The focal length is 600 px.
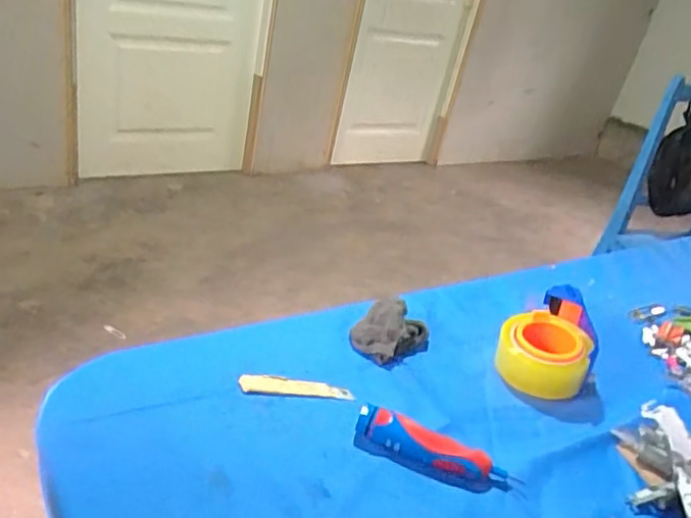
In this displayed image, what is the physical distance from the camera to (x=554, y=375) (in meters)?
0.70

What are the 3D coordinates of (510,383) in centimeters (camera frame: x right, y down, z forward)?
(19.1, 14.6, 71.4)

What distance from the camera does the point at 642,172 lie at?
173.9 cm

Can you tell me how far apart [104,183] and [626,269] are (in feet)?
6.88

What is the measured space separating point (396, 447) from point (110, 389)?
0.938 feet

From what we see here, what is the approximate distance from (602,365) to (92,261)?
168.6 centimetres

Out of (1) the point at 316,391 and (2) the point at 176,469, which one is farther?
(1) the point at 316,391

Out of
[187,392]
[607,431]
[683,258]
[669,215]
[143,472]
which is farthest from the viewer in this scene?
[669,215]

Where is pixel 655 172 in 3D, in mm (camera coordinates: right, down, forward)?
(845, -236, 1707)

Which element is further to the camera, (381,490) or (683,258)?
(683,258)

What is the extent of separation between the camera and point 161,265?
1.96 metres

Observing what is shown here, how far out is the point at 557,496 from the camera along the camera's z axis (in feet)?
1.86

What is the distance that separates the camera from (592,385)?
73.5 cm

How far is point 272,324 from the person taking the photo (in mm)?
724

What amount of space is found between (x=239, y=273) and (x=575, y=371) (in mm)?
1500

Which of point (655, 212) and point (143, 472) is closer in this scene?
point (143, 472)

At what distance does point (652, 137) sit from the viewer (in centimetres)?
167.2

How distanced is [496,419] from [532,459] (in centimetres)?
5.9

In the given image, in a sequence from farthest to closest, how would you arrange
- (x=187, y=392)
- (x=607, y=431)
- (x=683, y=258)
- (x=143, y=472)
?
(x=683, y=258) > (x=607, y=431) > (x=187, y=392) > (x=143, y=472)

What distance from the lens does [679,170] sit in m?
1.69

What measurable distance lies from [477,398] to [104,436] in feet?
1.29

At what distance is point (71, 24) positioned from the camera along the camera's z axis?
2.15m

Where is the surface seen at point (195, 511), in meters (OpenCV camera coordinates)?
(-0.122, 0.205, 0.481)
